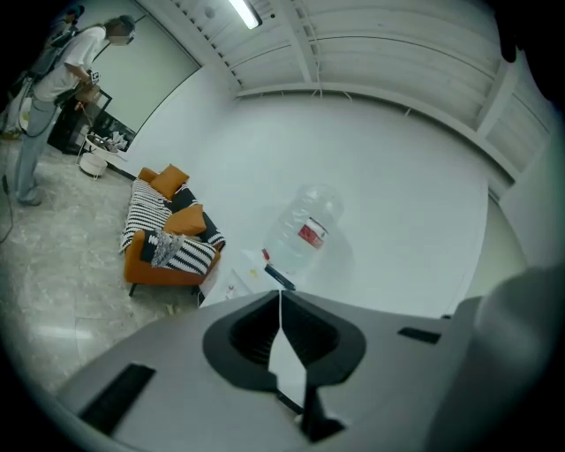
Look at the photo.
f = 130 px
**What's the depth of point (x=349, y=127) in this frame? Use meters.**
Approx. 1.000 m

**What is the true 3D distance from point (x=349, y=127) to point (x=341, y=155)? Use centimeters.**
Approx. 38.7 cm

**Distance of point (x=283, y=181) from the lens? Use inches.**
Approx. 42.4 in

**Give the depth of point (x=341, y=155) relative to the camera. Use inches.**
Approx. 37.4 in

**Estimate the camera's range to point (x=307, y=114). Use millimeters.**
Approx. 1248 mm

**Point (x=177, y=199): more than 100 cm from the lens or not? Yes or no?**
Yes

